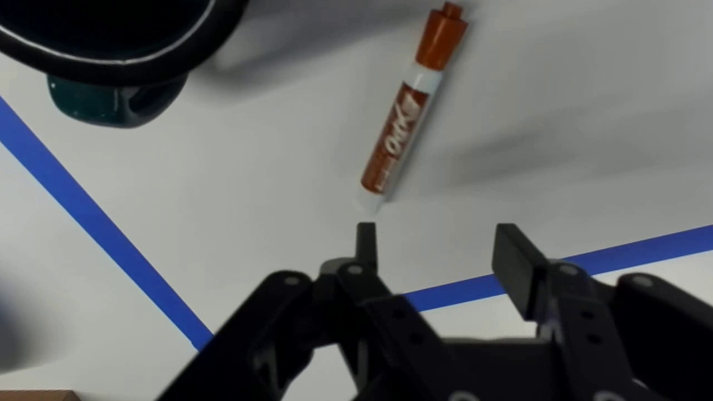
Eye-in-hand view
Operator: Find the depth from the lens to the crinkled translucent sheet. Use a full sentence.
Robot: I don't see any crinkled translucent sheet in this image.
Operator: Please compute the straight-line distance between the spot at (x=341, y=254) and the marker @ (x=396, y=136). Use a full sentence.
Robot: distance from the spot at (x=341, y=254) to the marker @ (x=396, y=136) is roughly 10.5 cm
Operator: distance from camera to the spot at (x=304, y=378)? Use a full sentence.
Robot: From the lens, the spot at (x=304, y=378) is about 39.2 cm away.
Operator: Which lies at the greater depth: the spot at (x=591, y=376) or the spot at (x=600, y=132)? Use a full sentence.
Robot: In terms of distance to the camera, between the spot at (x=591, y=376) and the spot at (x=600, y=132) the larger belongs to the spot at (x=600, y=132).
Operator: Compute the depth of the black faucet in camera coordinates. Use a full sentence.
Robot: I don't see a black faucet.
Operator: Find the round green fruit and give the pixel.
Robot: I can't answer that: there isn't a round green fruit in the photo.
